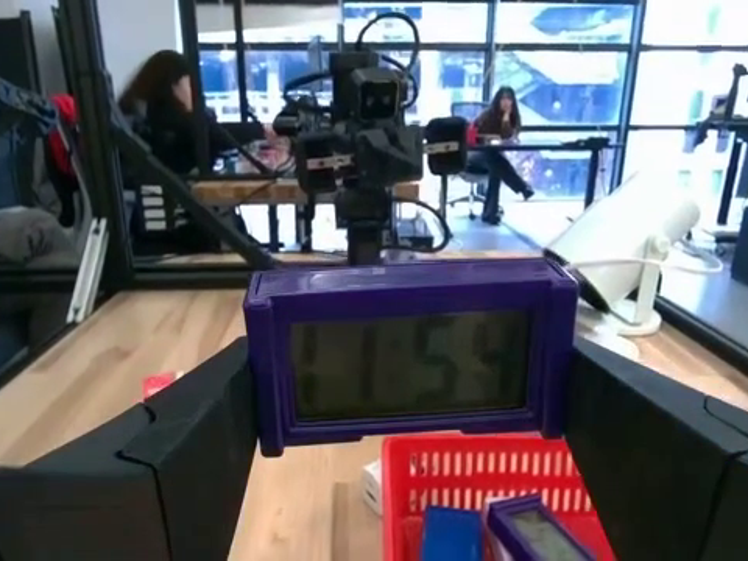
Would you mind estimating how wide the purple digital clock is (centimetres)? Reply in plain English.
Answer:
3.4 centimeters, roughly.
What's the real length of the purple digital clock, longest dimension (centimetres)? Reply in plain English.
Answer:
It's about 6.0 centimeters long.
Tell me how far into the scene the red basket sits, measured from the camera. Answer in centimetres. Reply in plain English.
Answer:
It's 31.5 centimeters away.
Find the depth of the purple digital clock. Answer in centimetres. Reply in plain English.
Answer:
Approximately 9.8 centimeters.
